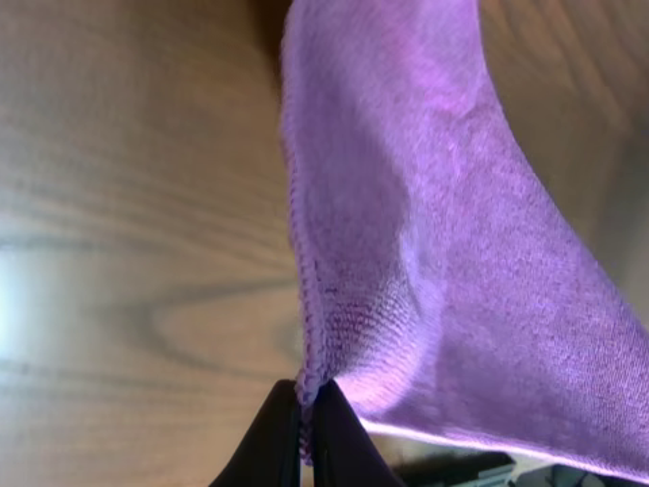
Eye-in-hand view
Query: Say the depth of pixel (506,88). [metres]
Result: Approx. 0.290 metres
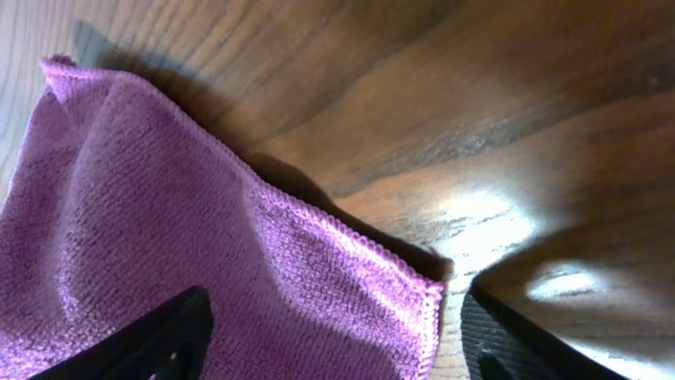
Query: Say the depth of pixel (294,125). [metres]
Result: Approx. 0.108 metres
